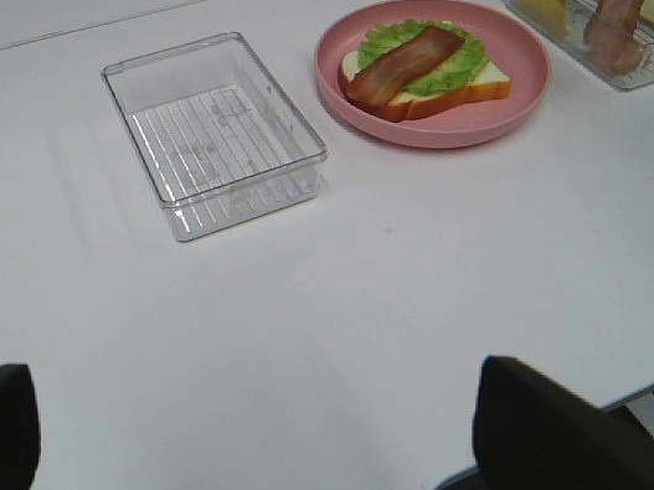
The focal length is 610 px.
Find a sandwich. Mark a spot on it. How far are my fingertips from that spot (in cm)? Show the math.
Where the fingertips would meet: pixel (254, 403), depth: about 12.1 cm
Sandwich: pixel (415, 70), depth: about 54.8 cm
Ahead = object depth - fingertip depth = 54.8 - 12.1 = 42.7 cm
Right of the fingertips: about 14.3 cm
Down from the fingertips: about -18.5 cm
Total distance = sqrt(ahead^2 + right^2 + down^2) = sqrt(42.7^2 + 14.3^2 + (-18.5)^2) = 48.7 cm
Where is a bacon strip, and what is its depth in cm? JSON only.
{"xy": [382, 80], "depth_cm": 54.1}
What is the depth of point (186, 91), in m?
0.587
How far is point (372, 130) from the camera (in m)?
0.524
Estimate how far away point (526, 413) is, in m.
0.101
